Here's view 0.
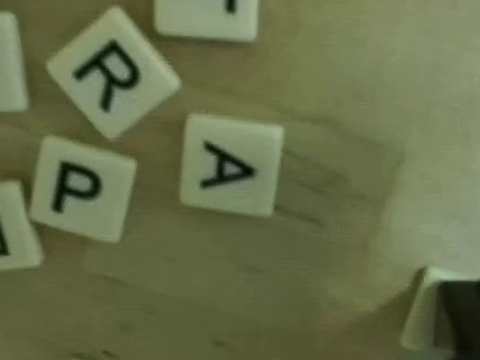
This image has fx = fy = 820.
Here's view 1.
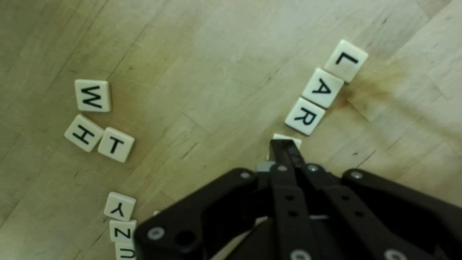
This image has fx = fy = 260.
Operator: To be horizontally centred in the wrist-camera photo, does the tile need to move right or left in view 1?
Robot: right
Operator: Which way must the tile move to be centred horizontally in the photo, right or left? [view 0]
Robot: right
